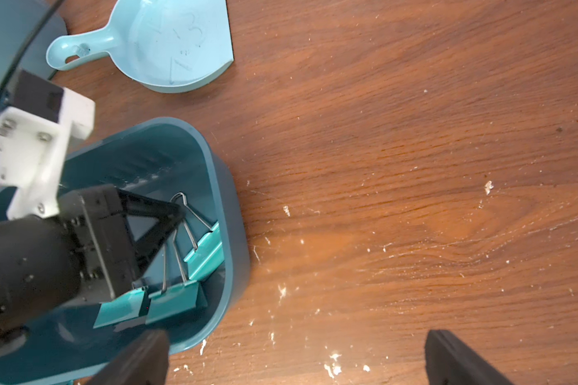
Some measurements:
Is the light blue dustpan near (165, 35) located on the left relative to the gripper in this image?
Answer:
Yes
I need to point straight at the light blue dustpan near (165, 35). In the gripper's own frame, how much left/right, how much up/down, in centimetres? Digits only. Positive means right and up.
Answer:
[-13.7, 9.1]
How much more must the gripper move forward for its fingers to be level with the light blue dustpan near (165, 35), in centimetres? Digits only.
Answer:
30.1
